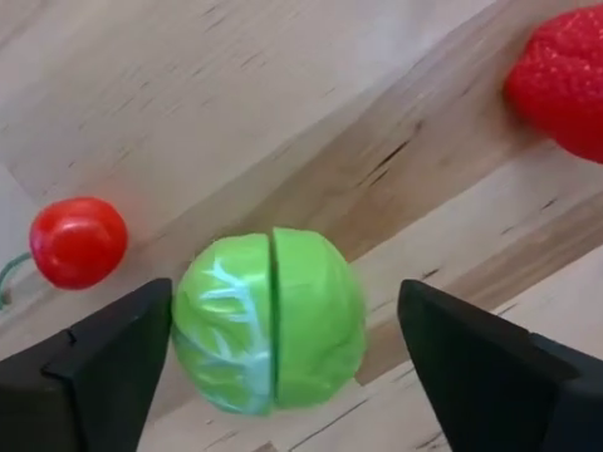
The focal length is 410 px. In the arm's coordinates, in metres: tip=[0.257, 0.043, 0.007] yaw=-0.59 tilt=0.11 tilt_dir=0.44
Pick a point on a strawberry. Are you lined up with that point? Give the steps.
Strawberry: pixel (579, 88)
Spot straight below the gripper: (295, 301)
Gap right in the image ≈ 0.067 m
Gap up in the image ≈ 0.054 m
Image right, in the arm's axes = (cos(yaw), sin(yaw)) = (cos(-0.59), sin(-0.59)) = (0.831, -0.556)
Image up, in the arm's axes = (-sin(yaw), cos(yaw)) = (0.556, 0.831)
Move = gap right × image right + gap up × image up = 0.067 × (0.831, -0.556) + 0.054 × (0.556, 0.831) = (0.086, 0.008) m
Target = tip + move = (0.257, 0.043) + (0.086, 0.008) = (0.343, 0.051) m
Distance to move = √(0.086² + 0.008²) = 0.086 m
Lined up (within 0.02 m)? 0.086 ≥ 0.02, so no
